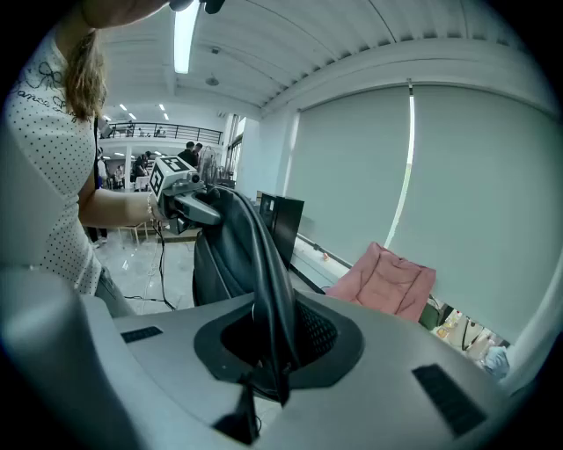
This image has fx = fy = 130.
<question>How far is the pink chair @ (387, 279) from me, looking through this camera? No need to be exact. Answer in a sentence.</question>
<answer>The distance from the camera to the pink chair @ (387, 279) is 0.9m.</answer>
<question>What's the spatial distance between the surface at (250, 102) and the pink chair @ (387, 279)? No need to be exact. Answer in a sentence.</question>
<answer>The straight-line distance between the surface at (250, 102) and the pink chair @ (387, 279) is 3.7m.</answer>
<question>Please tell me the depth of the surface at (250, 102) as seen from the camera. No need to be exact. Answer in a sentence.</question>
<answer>From the viewpoint of this photo, the surface at (250, 102) is 2.2m away.</answer>
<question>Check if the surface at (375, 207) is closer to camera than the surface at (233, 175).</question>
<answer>Yes</answer>
